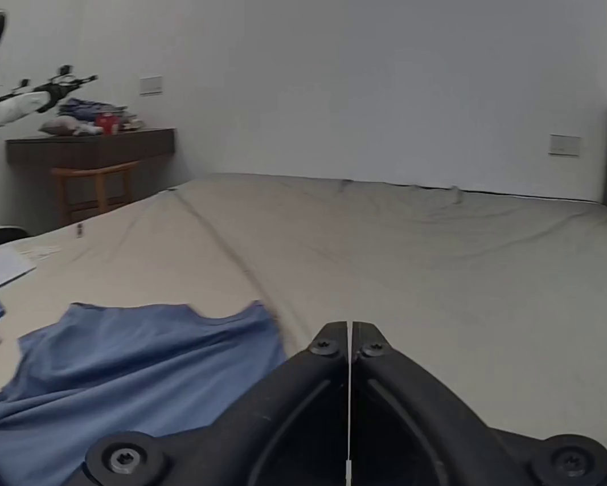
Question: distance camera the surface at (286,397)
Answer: 7.5 centimeters

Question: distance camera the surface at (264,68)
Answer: 137.3 centimeters

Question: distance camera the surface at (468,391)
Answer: 32.8 centimeters

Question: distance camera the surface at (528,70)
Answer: 103.6 centimeters

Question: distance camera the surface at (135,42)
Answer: 150.3 centimeters

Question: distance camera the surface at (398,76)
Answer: 122.1 centimeters

